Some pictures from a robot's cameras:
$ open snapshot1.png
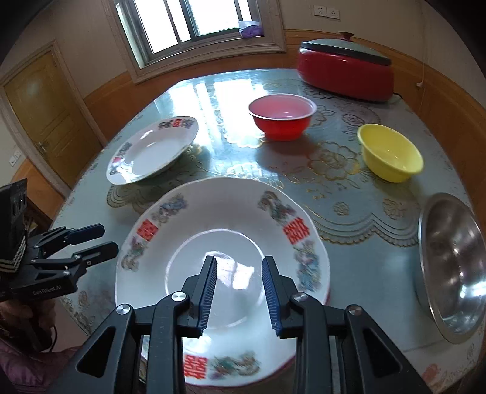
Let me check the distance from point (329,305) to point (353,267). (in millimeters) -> The estimated distance from point (353,267) to point (329,305) is 47 mm.
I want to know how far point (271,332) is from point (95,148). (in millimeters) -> The straight-line distance between point (271,332) and point (95,148) is 2901 mm.
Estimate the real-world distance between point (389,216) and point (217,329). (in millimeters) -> distance from point (389,216) to point (217,329) is roughly 238 mm
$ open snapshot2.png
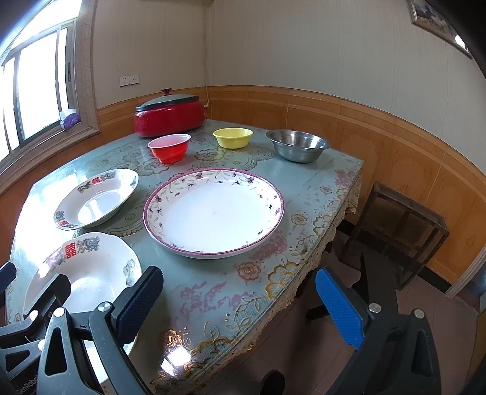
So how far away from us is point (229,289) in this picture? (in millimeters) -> The distance between the lens and point (229,289) is 216 mm.
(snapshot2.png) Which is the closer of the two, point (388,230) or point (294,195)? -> Comparing point (388,230) and point (294,195), the smaller distance from the camera belongs to point (294,195).
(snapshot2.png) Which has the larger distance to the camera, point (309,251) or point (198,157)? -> Measured from the camera, the farther of point (309,251) and point (198,157) is point (198,157).
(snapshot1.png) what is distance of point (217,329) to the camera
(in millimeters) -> The camera is separated from point (217,329) by 147 mm.
